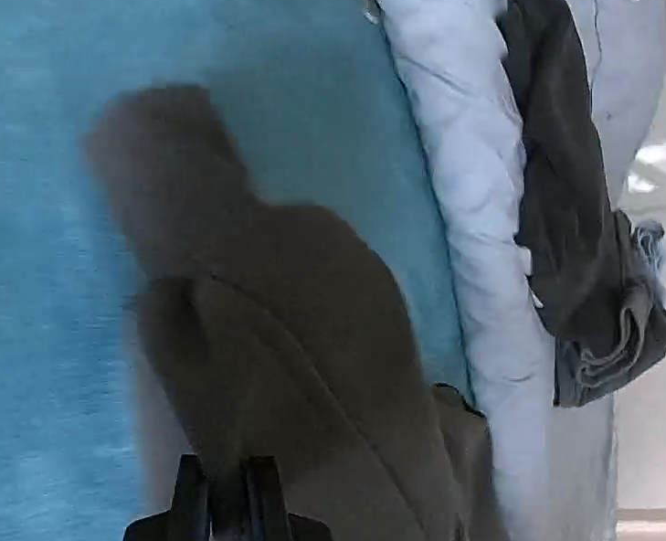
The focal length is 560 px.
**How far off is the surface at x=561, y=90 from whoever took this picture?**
48.7cm.

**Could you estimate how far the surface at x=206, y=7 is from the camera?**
24.0cm.

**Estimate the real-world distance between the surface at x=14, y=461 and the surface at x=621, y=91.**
94.1cm.

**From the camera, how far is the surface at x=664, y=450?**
162.4cm.

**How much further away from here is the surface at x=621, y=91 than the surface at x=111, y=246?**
61.8cm.

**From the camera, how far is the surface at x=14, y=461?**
13.7cm.

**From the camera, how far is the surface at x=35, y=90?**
16.0cm.

